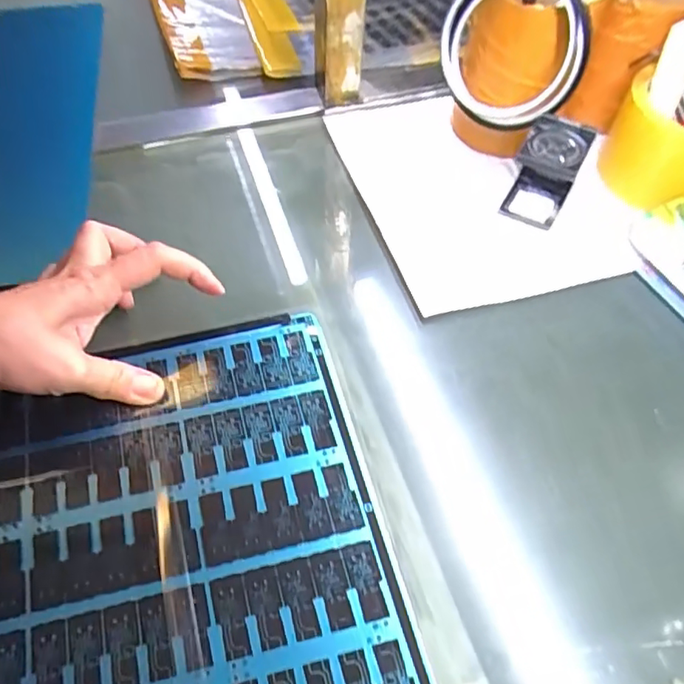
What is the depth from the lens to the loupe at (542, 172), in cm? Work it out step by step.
Edge pixels: (568, 122), (520, 222)
Physical size parallel to the image plane ≈ 7.3 cm
Size in pixels = √((568 − 520)² + (222 − 122)²) = 111 px
Focal length ≈ 560 px
Distance = focal length × physical size ÷ size in pixels = 560 × 7.3 ÷ 111 = 36.8 cm
